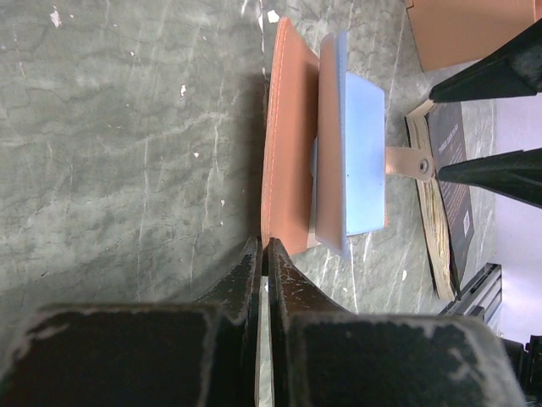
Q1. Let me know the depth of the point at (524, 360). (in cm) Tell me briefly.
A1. 39.4 centimetres from the camera.

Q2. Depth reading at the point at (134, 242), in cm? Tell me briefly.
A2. Roughly 12.3 centimetres.

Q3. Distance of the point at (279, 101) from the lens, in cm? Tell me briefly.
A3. Roughly 14.8 centimetres.

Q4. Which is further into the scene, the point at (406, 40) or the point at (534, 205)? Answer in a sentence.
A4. I'd go with the point at (406, 40).

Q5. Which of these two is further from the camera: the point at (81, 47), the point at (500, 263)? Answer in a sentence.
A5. The point at (500, 263) is further away.

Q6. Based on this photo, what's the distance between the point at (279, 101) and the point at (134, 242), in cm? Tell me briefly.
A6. Around 8.6 centimetres.

